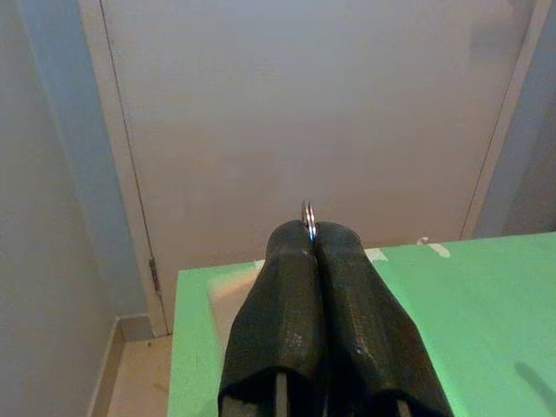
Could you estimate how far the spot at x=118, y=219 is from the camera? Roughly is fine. It's 84 cm away.
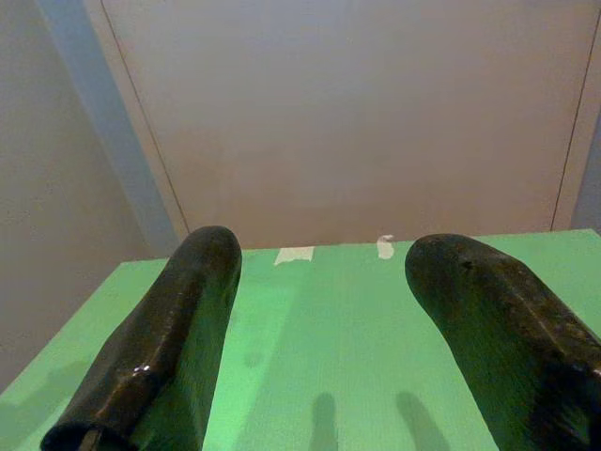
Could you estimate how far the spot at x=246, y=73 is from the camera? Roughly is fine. It's 74 cm away.
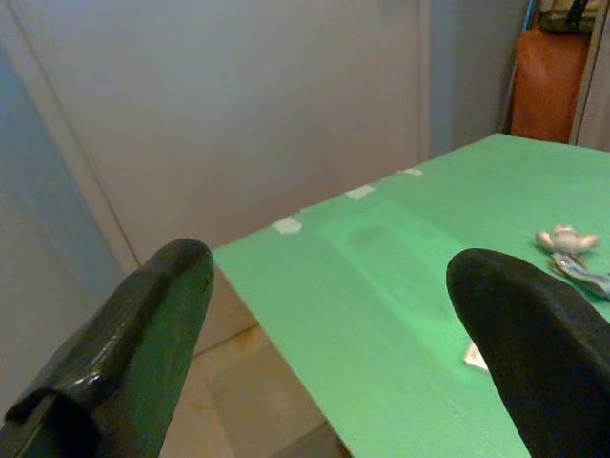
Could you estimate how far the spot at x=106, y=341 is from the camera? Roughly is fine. It's 6 cm away.
